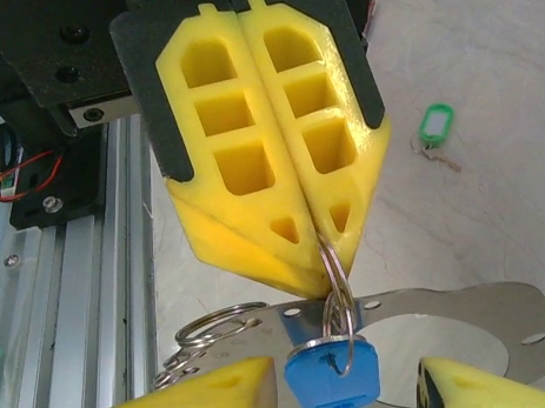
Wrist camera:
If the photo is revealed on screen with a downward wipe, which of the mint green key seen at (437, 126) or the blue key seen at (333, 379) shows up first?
the mint green key
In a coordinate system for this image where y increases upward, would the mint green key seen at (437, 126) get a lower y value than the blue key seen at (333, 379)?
no
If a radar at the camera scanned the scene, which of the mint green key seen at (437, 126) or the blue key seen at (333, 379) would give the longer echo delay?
the mint green key
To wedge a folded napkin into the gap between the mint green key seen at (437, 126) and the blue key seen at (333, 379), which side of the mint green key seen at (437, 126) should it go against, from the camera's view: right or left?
left
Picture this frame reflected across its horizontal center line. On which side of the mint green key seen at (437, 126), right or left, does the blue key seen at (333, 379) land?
left
